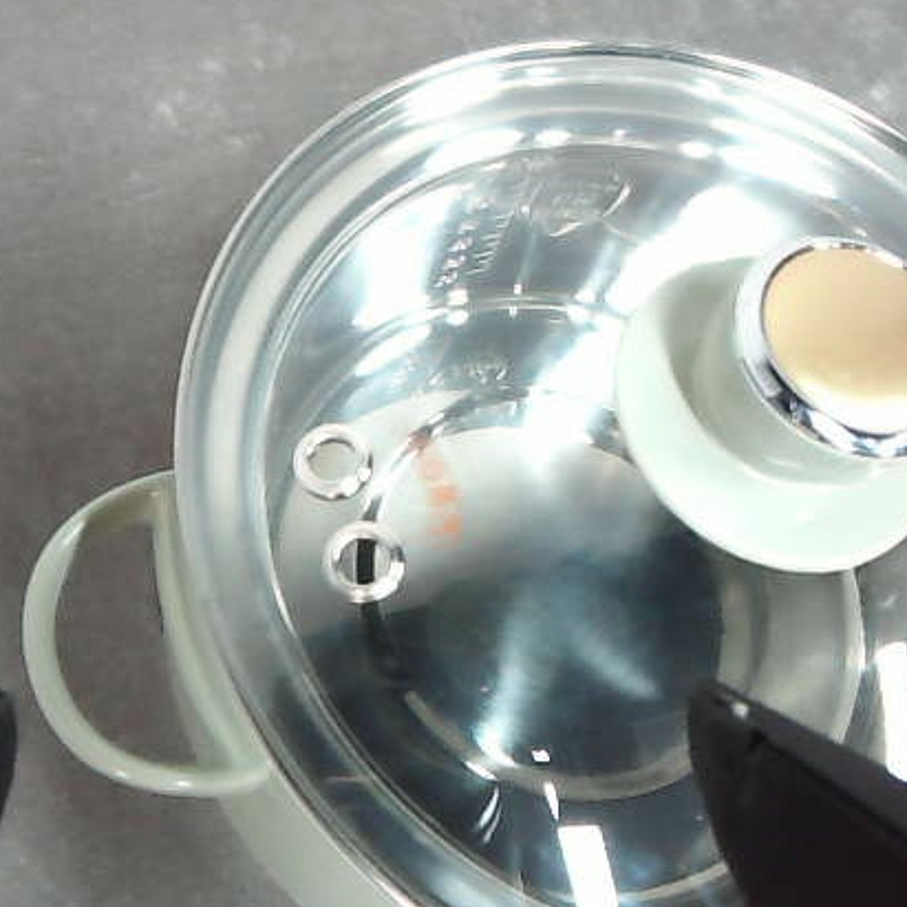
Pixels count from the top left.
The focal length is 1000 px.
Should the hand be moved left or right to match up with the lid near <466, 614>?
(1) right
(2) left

(1) right

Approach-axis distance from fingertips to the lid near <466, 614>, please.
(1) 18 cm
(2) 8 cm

(1) 18 cm

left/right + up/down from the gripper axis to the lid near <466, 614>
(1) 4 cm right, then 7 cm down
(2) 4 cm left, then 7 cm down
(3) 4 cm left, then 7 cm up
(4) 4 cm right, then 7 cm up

(1) 4 cm right, then 7 cm down

